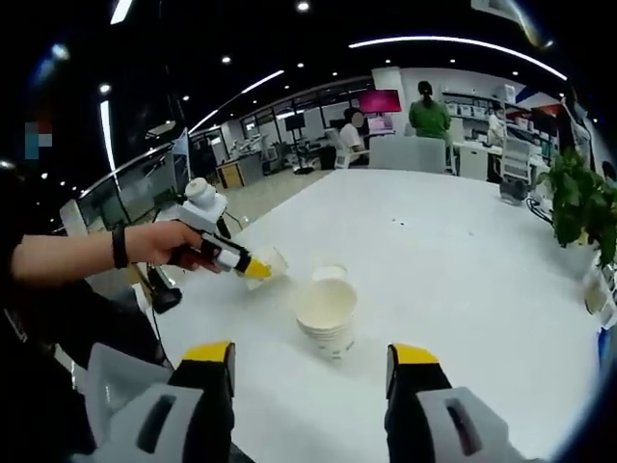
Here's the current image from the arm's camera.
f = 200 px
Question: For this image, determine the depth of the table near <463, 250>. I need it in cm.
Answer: 37.6

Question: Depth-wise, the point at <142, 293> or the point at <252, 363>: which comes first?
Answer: point at <252, 363>

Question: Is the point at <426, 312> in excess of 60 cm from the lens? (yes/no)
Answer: no

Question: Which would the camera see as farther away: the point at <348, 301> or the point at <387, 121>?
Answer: point at <387, 121>

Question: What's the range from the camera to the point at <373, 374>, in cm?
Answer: 22.6

